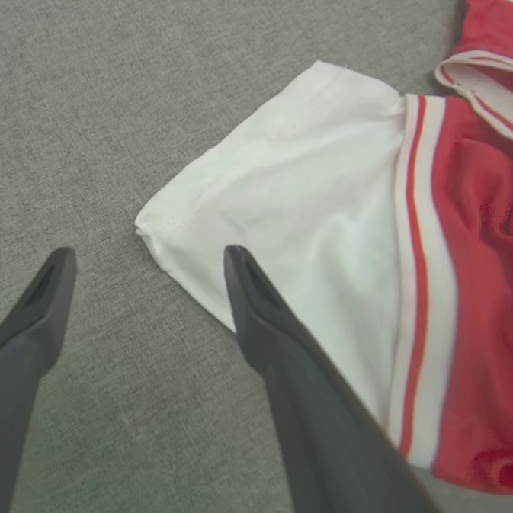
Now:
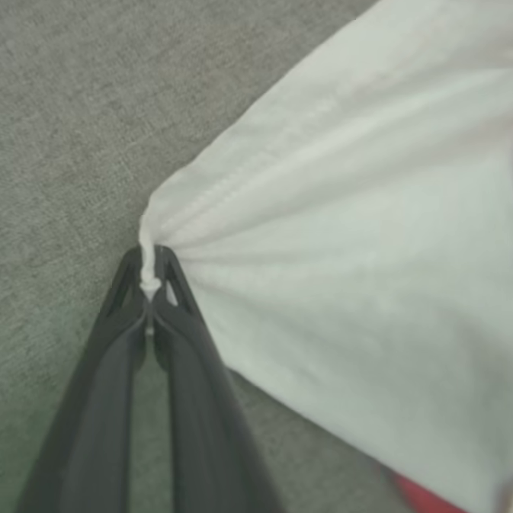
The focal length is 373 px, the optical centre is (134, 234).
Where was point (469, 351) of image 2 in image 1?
[337, 304]
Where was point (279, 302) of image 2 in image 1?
[205, 263]
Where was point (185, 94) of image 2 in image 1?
[151, 135]
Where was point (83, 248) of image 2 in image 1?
[81, 224]
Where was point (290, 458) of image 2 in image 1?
[212, 370]
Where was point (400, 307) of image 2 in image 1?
[286, 271]
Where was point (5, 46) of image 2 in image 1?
[41, 101]
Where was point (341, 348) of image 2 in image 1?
hidden
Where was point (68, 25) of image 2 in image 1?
[81, 92]
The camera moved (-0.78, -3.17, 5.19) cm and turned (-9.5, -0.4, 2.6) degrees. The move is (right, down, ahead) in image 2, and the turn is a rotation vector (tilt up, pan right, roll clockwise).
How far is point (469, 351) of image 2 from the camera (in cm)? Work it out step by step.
In image 1: (337, 304)
Lens distortion: too large to triangulate
Depth by eye ≈ 9.6 cm
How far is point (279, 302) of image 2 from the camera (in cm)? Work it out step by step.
In image 1: (205, 263)
Lens distortion: small
With the camera's turn undone = (205, 263) rotated by (9.5, 0.4, -2.6) degrees = (208, 198)
Disparity in y = 198 - 302 = -104 px
Pixels from centre = 198 - 234 = -36 px
Depth = (focal length · move down - pixels from centre · move ahead) / disparity = (373 · (-3.17) - (-36) · 5.19) / (-104) = (-1182.41 - (-186.84)) / (-104) = -995.57 / (-104) = 9.6 cm
